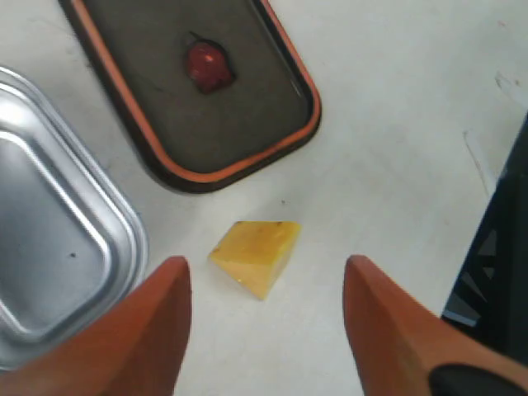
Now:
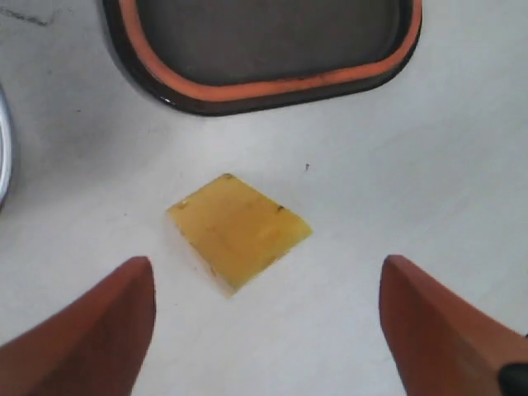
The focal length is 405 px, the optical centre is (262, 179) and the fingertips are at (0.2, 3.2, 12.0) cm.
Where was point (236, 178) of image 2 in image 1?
[244, 221]
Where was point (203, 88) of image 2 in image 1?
[209, 175]
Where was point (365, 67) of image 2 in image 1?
[297, 132]
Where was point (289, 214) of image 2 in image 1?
[286, 222]
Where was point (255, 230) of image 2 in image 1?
[269, 238]
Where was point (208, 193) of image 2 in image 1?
[231, 235]
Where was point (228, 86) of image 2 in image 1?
[222, 169]
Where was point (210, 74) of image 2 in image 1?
[211, 165]
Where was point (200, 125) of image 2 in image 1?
[212, 198]
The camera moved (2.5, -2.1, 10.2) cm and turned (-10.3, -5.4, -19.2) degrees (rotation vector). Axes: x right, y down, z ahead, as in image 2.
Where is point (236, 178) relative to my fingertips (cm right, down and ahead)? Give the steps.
Match in image 1: (244, 221)
Lens distortion: small
With the camera's turn undone = (244, 221) rotated by (10.3, 5.4, 19.2) degrees = (281, 147)
Shift in x = 281 - 236 = 45 px
Pixels from centre = 281 - 262 = 19 px
Depth = (focal length * move right - pixels from centre * move ahead) / shift = (405 * 2.5 - 19 * 10.2) / 45 = (1012.5 - 193.8) / 45 = 818.7 / 45 = 18.2 cm
Right of the camera = (x - centre x) * depth / focal length = (236 - 262) * 18.2 / 405 = -1.2 cm
Down from the camera = (y - centre y) * depth / focal length = (178 - 179) * 18.2 / 405 = 0.0 cm
From the fingertips = (right, down, depth) - fingertips = (-1.2, 0.0, 18.2) - (0.2, 3.2, 12.0) = (-1.4, -3.2, 6.2) cm
Is that point where the fingertips would close? no
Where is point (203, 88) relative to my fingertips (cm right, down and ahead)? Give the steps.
Match in image 1: (209, 175)
Lens distortion: small
With the camera's turn undone = (209, 175) rotated by (10.3, 5.4, 19.2) degrees = (263, 92)
Shift in x = 263 - 203 = 60 px
Pixels from centre = 263 - 262 = 1 px
Depth = (focal length * move right - pixels from centre * move ahead) / shift = (405 * 2.5 - 1 * 10.2) / 60 = (1012.5 - 10.2) / 60 = 1002.3 / 60 = 16.7 cm
Right of the camera = (x - centre x) * depth / focal length = (203 - 262) * 16.7 / 405 = -2.4 cm
Down from the camera = (y - centre y) * depth / focal length = (88 - 179) * 16.7 / 405 = -3.8 cm
From the fingertips = (right, down, depth) - fingertips = (-2.4, -3.8, 16.7) - (0.2, 3.2, 12.0) = (-2.6, -7.0, 4.7) cm
Is that point where the fingertips would close? no
